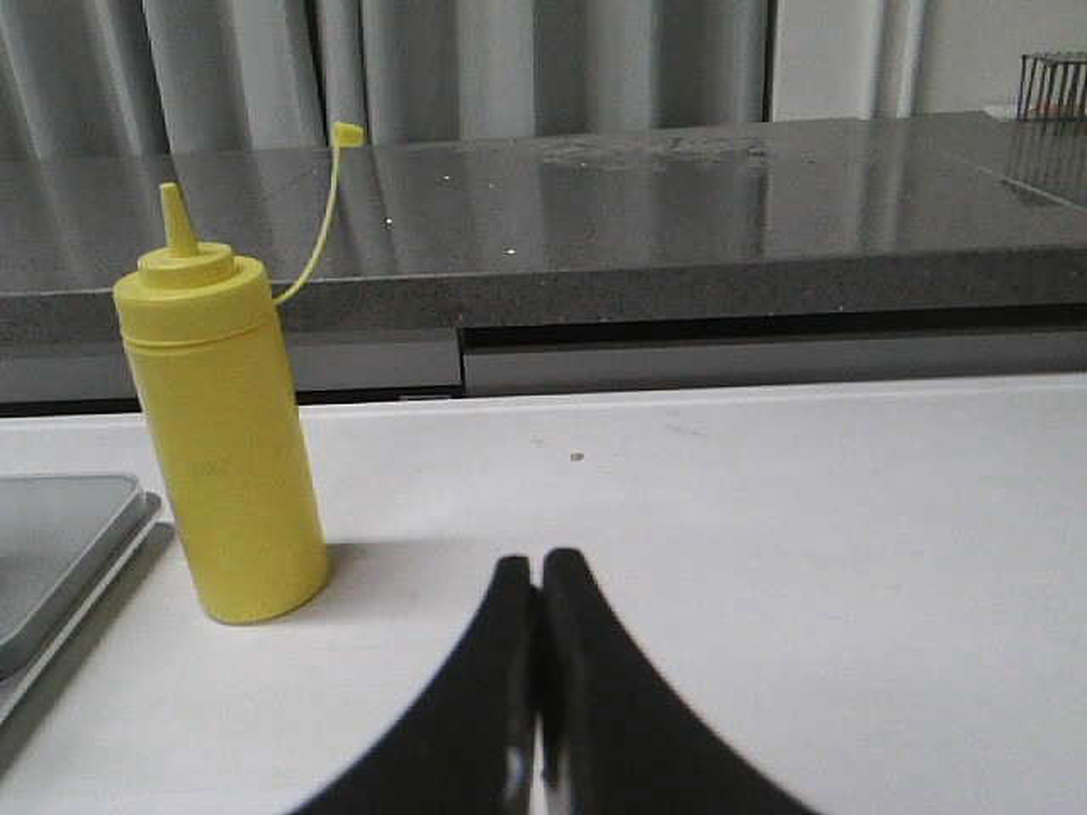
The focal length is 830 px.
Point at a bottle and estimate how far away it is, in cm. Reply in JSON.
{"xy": [201, 335], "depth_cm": 33.5}
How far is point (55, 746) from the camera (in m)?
0.338
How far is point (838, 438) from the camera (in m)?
0.523
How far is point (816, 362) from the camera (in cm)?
60.0
